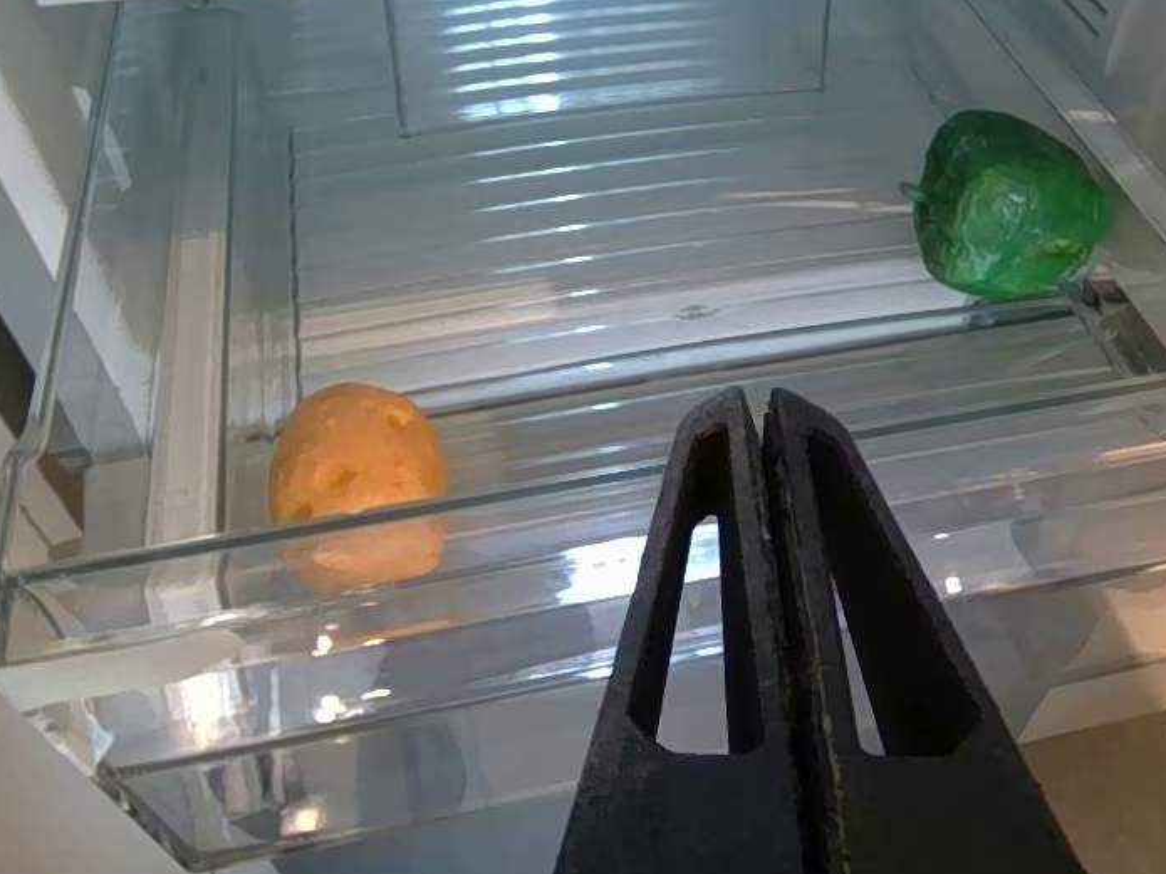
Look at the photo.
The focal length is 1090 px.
Would a block dropped immediately to the image-left of the potato located at (356, 458) crowd the space between the potato located at (356, 458) and the pepper located at (1010, 203)?
no
Suppose the pepper located at (1010, 203) got nudged directly toward the potato located at (356, 458). Would it move to the left or right in the image?
left
